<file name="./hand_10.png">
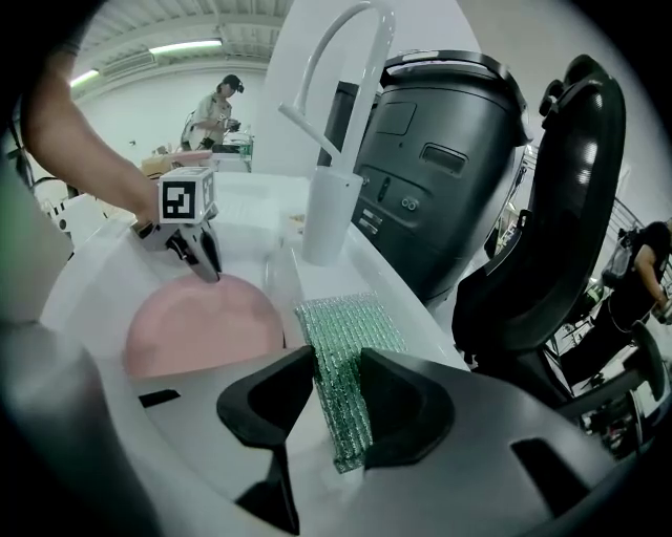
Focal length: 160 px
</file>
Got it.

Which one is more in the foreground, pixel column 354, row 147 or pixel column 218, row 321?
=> pixel column 354, row 147
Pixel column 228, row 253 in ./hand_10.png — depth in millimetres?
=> ~350 mm
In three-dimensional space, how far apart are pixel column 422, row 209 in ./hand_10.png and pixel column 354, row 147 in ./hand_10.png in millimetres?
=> ~373 mm
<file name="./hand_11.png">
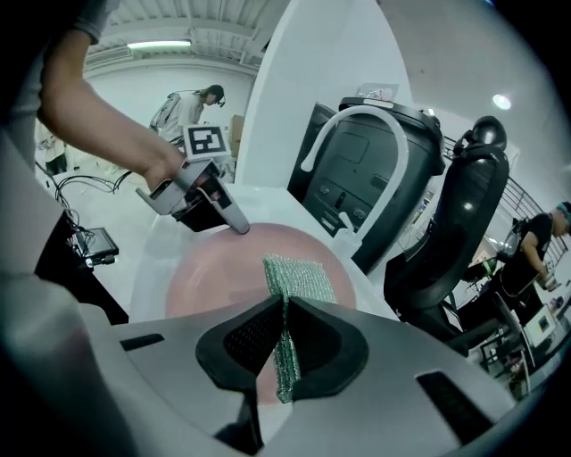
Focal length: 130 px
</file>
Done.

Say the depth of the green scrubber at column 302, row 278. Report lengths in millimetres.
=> ~133 mm
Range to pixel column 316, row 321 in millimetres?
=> ~73 mm
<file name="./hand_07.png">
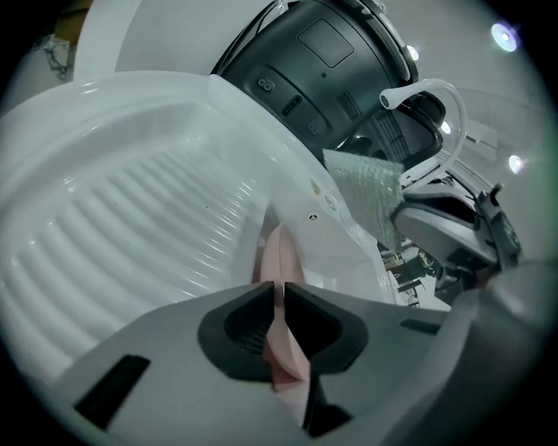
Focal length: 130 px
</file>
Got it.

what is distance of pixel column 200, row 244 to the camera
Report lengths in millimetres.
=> ~106 mm
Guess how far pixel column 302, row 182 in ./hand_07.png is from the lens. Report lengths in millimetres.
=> ~239 mm
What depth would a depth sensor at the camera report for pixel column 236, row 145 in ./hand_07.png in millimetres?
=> ~186 mm
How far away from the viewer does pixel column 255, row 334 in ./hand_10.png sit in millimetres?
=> ~250 mm
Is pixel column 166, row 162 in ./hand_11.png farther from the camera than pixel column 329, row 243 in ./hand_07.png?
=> nope
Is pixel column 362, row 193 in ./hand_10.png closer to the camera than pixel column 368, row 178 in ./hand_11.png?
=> nope
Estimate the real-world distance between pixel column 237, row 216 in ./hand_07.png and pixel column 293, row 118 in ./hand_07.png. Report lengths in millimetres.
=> ~459 mm
